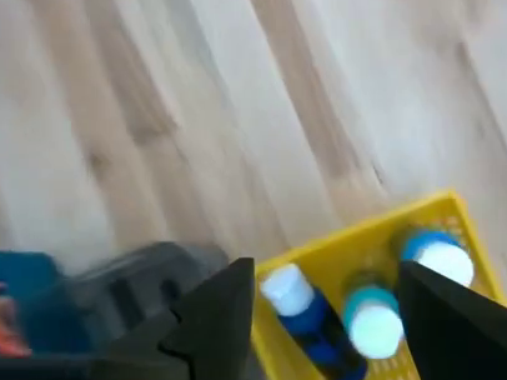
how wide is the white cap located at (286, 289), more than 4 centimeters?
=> nope
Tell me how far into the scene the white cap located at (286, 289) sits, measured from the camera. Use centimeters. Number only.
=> 25
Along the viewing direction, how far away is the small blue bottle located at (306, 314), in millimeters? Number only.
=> 251
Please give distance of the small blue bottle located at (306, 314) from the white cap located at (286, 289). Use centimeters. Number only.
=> 2
